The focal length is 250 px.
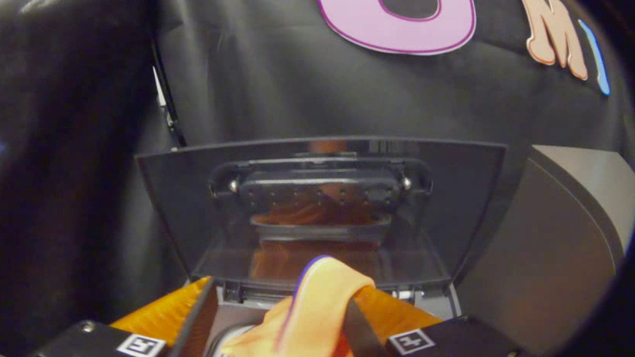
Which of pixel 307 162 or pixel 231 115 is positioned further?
pixel 231 115

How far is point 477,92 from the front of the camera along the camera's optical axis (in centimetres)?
36.7

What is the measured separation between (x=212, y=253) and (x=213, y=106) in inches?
9.61

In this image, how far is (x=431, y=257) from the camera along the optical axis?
28.4 cm

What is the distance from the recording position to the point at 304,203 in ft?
0.709

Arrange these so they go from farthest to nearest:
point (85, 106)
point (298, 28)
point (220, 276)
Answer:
1. point (298, 28)
2. point (220, 276)
3. point (85, 106)

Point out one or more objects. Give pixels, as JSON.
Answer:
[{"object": "orange cloth", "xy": [311, 348]}]

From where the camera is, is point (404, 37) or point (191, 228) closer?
point (191, 228)

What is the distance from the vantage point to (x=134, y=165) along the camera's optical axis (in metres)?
0.290

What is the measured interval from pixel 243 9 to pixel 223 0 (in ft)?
0.135

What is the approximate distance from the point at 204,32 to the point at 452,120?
1.465ft

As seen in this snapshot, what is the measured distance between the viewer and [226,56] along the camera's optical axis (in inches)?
13.76

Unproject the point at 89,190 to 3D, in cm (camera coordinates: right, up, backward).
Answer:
(-27.0, -1.5, -21.0)

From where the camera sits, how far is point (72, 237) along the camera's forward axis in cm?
17.9

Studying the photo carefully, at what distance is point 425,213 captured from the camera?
237 millimetres

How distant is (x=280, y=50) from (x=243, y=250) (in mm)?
363

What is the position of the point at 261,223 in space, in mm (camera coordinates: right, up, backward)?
(-54, -50, -239)

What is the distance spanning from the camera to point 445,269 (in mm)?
295
